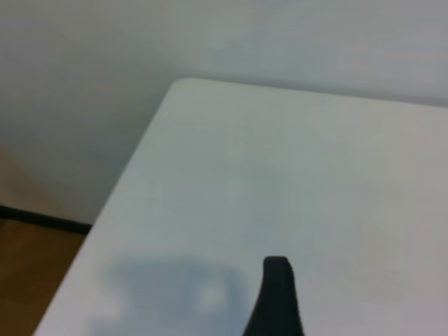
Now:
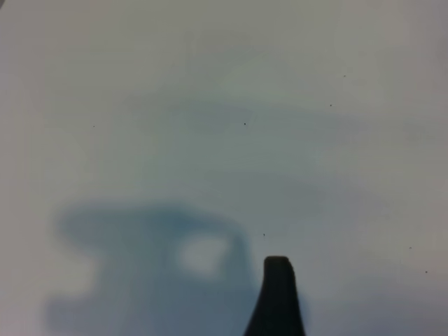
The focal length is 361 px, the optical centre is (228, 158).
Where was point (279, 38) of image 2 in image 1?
[329, 206]
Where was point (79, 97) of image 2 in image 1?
[175, 247]
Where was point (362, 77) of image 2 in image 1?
[398, 246]
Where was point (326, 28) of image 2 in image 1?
[368, 199]
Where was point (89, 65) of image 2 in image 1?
[184, 221]
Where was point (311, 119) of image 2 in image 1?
[353, 281]
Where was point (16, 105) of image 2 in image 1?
[131, 250]
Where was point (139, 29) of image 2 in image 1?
[221, 192]
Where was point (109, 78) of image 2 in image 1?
[197, 232]
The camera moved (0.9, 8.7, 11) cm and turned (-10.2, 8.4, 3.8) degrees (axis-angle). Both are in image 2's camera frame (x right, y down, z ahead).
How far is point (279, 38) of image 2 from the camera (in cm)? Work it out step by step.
In image 1: (329, 206)
Lens distortion: small
Corrected for the turn = (329, 206) rotated by (10.2, -8.4, -3.8) degrees = (274, 136)
Parallax in y = 136 - 38 = 98 px
Pixels from centre = 136 - 158 = -22 px
Depth = (focal length × move down - pixels from centre × move ahead) / parallax = (361 × 8.7 - (-22) × 11) / 98 = (3140.7 - (-242)) / 98 = 3382.7 / 98 = 34.5 cm
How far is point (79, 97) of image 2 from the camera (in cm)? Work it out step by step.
In image 1: (175, 247)
Lens distortion: small
Corrected for the turn = (175, 247) rotated by (10.2, -8.4, -3.8) degrees = (126, 188)
Parallax in y = 188 - 97 = 91 px
Pixels from centre = 188 - 158 = 30 px
Depth = (focal length × move down - pixels from centre × move ahead) / parallax = (361 × 8.7 - 30 × 11) / 91 = (3140.7 - 330) / 91 = 2810.7 / 91 = 30.9 cm
